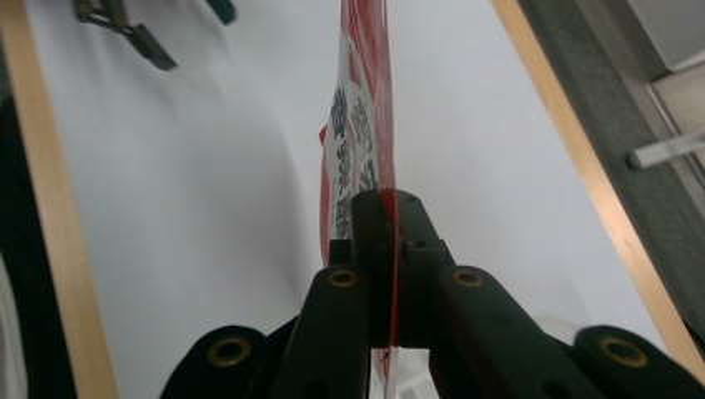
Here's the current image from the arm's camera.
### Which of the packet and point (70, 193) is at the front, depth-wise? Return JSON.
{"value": "packet"}

